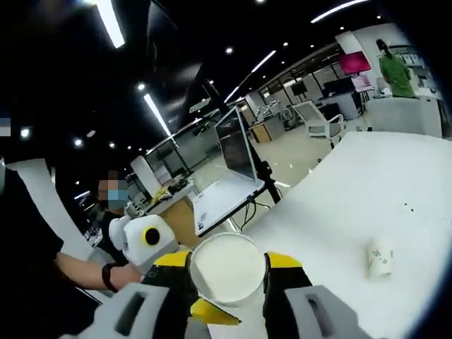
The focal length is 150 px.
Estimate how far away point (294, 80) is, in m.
3.978
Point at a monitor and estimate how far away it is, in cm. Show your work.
Location: (229, 128)
Edge pixels: (226, 115), (243, 175)
Size in pixels = √((243 − 226)² + (175 − 115)²) = 62 px
True size ≈ 22.8 cm
Depth = focal length × true size / size in pixels = 150 × 22.8 / 62 = 55.2 cm
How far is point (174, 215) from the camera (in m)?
1.684
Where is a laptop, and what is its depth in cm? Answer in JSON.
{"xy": [224, 194], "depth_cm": 55.8}
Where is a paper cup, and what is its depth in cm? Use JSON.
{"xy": [228, 266], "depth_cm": 8.9}
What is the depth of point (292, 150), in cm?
301.6
